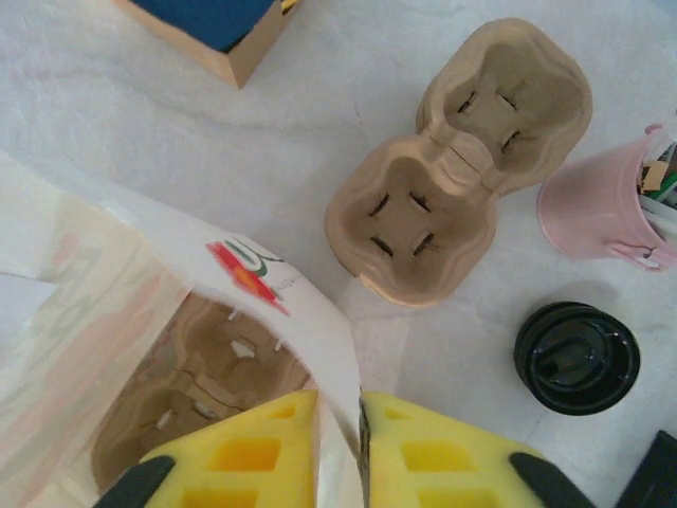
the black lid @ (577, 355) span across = 9.3 cm.
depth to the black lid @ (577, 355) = 34.9 cm.
